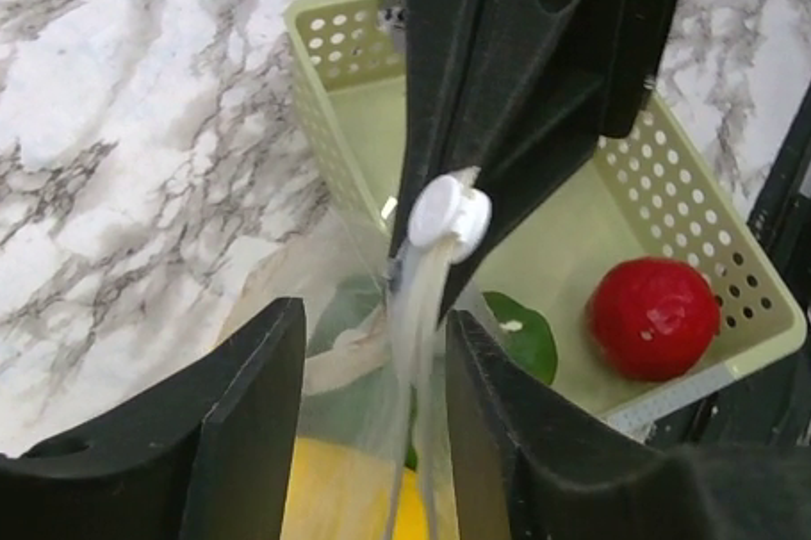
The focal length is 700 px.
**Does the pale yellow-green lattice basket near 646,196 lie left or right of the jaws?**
Right

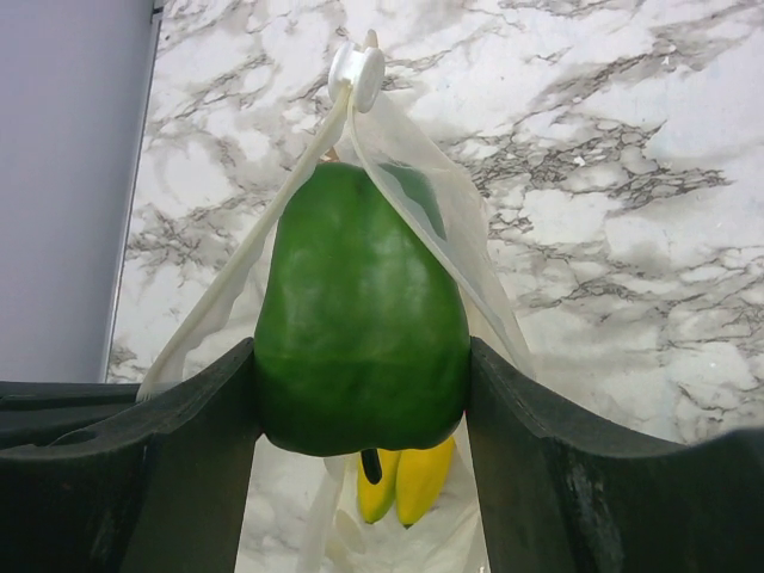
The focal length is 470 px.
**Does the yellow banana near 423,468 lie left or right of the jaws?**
Right

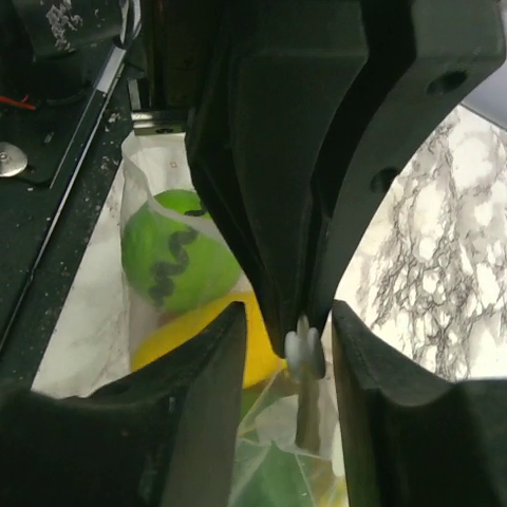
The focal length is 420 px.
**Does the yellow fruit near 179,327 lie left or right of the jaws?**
Left

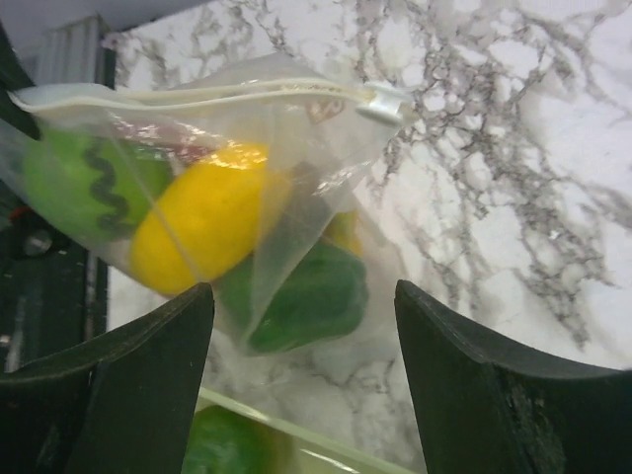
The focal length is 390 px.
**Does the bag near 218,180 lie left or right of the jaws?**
Left

